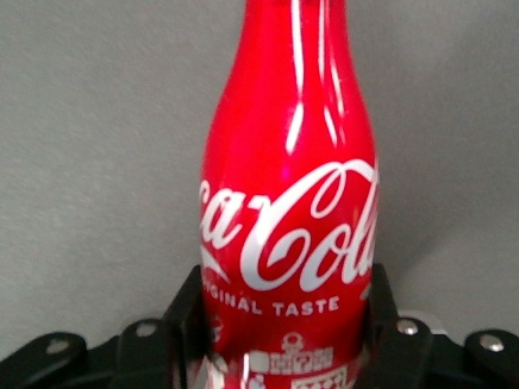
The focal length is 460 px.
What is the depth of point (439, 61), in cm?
15.9
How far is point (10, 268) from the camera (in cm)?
15.6
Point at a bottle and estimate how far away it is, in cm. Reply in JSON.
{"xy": [288, 186], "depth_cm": 10.4}
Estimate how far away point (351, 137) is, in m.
0.11
